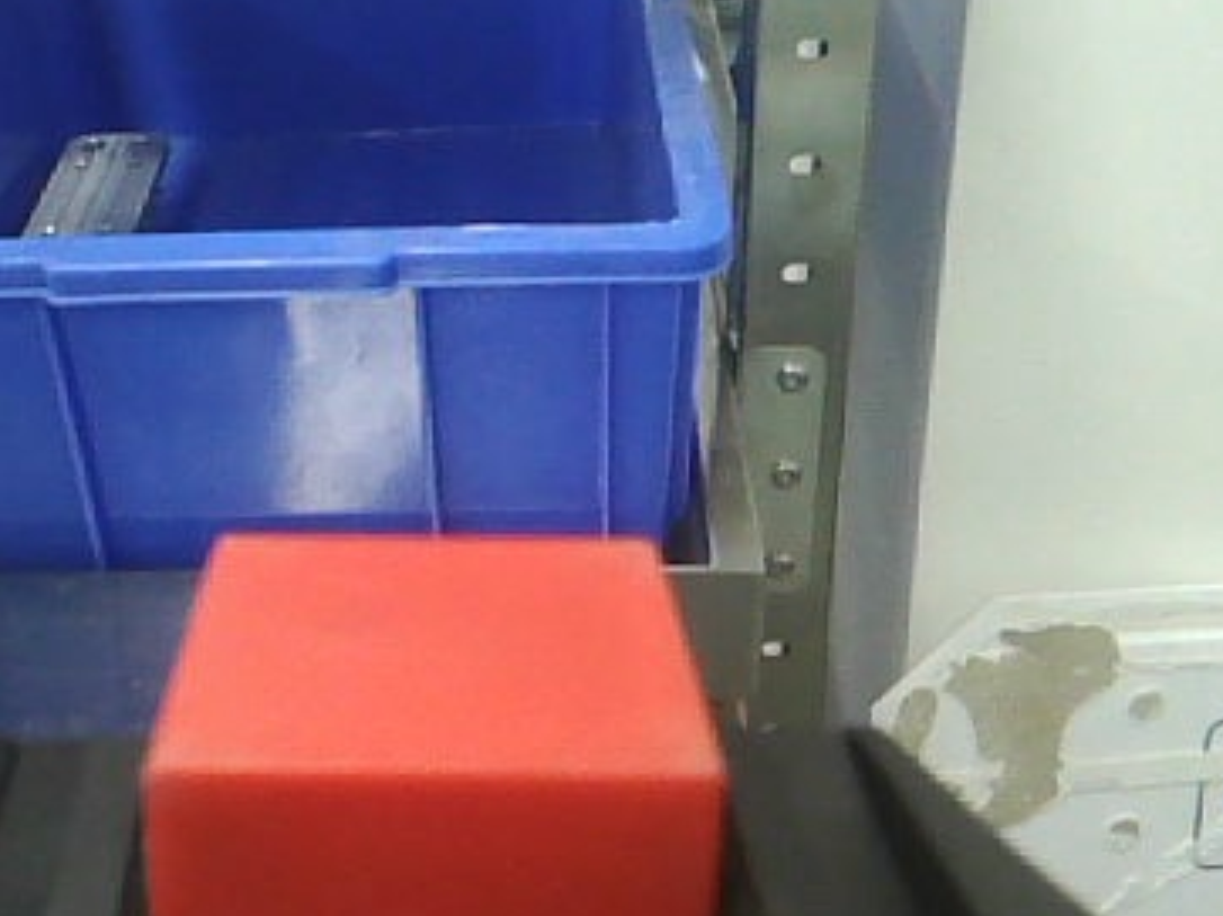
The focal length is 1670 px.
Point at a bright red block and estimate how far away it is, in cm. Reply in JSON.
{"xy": [437, 779], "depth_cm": 8.8}
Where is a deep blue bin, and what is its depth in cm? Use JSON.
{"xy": [407, 305], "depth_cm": 57.3}
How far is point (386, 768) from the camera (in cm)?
8.8
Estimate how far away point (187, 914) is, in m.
0.092
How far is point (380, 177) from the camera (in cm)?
93.8
